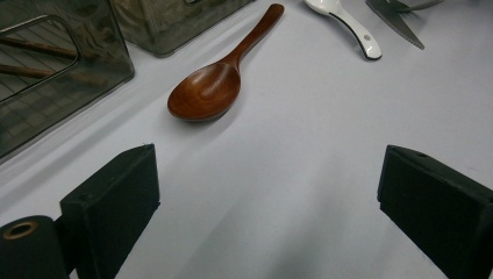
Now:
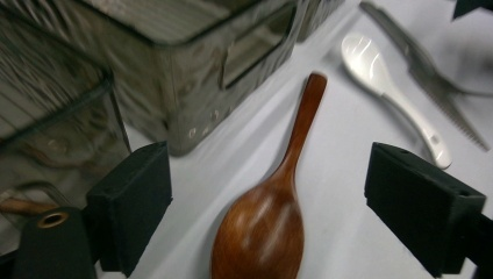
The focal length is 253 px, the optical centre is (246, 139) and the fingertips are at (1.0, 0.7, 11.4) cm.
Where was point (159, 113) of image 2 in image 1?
[141, 17]
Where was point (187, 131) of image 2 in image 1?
[164, 34]
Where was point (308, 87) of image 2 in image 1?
[267, 13]
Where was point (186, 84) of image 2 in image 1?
out of view
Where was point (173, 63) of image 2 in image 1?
out of view
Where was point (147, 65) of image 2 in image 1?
out of view
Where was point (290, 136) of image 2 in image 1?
[242, 40]
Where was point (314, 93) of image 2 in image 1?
[271, 16]
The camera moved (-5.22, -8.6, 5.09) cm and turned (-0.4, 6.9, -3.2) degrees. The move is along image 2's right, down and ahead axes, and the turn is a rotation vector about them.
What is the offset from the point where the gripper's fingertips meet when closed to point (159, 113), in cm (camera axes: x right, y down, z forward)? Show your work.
Match in image 1: (141, 17)
Lens distortion: small
With the camera's turn undone = (141, 17) rotated by (0.4, -6.9, 3.2) degrees = (110, 1)
Parallax in y = 1 - 113 = -112 px
Pixels from centre = 1 - 139 = -138 px
Depth = (focal length · move down - pixels from centre · move ahead) / parallax = (253 · (-8.6) - (-138) · 5.09) / (-112) = (-2175.8 - (-702.42)) / (-112) = -1473.38 / (-112) = 13.2 cm
Right of the camera = (x - centre x) · depth / focal length = (159 - 246) · 13.2 / 253 = -4.5 cm
Down from the camera = (y - centre y) · depth / focal length = (113 - 139) · 13.2 / 253 = -1.4 cm
From the fingertips = (right, down, depth) - fingertips = (-4.5, -1.4, 13.2) - (1.0, 0.7, 11.4) = (-5.5, -2.1, 1.8) cm
Between the fingers? no
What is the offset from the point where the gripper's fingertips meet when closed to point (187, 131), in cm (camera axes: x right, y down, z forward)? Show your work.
Match in image 1: (164, 34)
Lens distortion: small
With the camera's turn undone = (164, 34) rotated by (0.4, -6.9, 3.2) degrees = (135, 21)
Parallax in y = 21 - 131 = -110 px
Pixels from centre = 21 - 139 = -118 px
Depth = (focal length · move down - pixels from centre · move ahead) / parallax = (253 · (-8.6) - (-118) · 5.09) / (-110) = (-2175.8 - (-600.62)) / (-110) = -1575.18 / (-110) = 14.3 cm
Right of the camera = (x - centre x) · depth / focal length = (187 - 246) · 14.3 / 253 = -3.3 cm
Down from the camera = (y - centre y) · depth / focal length = (131 - 139) · 14.3 / 253 = -0.5 cm
From the fingertips = (right, down, depth) - fingertips = (-3.3, -0.5, 14.3) - (1.0, 0.7, 11.4) = (-4.3, -1.2, 2.9) cm
Between the fingers? no
